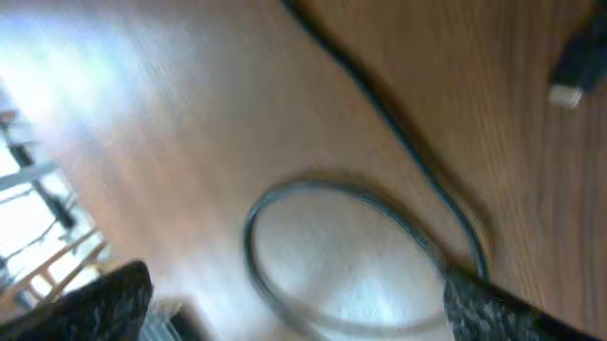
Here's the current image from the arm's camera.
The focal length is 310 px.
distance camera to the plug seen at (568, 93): 14 cm
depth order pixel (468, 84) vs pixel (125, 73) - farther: pixel (125, 73)
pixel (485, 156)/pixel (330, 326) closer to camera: pixel (485, 156)
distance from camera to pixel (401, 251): 20 cm
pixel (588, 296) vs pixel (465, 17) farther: pixel (588, 296)
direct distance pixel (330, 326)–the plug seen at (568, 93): 22 cm
